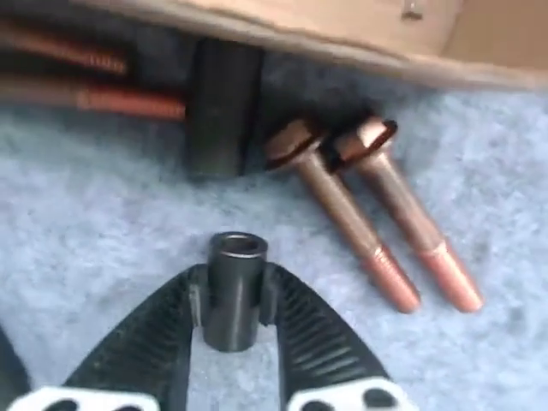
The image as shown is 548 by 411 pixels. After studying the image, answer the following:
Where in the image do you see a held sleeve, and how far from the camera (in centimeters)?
(235, 258), 10.6 centimeters

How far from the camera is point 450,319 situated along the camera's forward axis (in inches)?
5.20

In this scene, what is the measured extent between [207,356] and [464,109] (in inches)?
4.59

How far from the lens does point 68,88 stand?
4.28 inches

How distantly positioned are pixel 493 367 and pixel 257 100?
0.405 ft

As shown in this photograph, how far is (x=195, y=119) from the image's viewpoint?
0.102 m

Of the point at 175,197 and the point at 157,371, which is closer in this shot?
the point at 157,371

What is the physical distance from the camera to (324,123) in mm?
113

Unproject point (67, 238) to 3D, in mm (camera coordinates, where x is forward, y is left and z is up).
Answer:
(128, 66, -13)

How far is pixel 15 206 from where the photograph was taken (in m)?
0.125

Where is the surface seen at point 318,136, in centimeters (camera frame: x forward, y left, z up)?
(10.4, -1.4, 1.7)

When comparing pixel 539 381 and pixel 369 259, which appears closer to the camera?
pixel 369 259

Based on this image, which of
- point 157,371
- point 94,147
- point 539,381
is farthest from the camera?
point 539,381

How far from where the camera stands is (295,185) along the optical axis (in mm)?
120

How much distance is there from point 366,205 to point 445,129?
3.1 cm

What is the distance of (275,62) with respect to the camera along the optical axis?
0.359ft

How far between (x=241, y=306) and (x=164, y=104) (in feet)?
0.201

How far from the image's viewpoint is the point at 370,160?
105 millimetres
